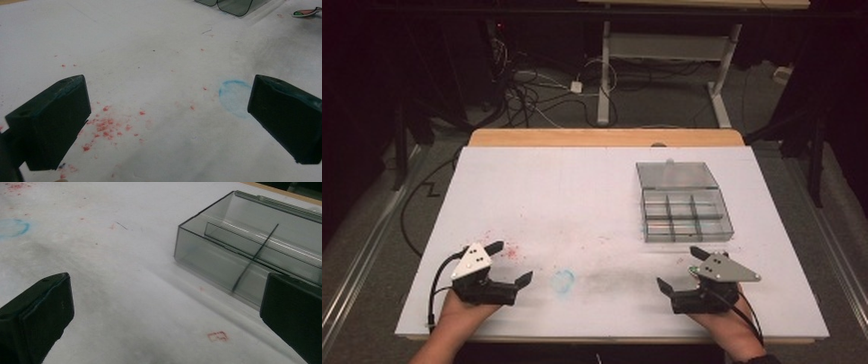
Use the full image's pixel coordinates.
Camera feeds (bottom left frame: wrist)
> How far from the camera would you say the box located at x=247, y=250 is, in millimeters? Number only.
222
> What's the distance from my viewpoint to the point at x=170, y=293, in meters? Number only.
0.17
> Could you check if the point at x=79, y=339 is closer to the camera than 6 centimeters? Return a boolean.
False
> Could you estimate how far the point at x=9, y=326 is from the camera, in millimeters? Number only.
51
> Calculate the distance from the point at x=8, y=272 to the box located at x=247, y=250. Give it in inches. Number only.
9
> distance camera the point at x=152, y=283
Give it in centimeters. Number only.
17
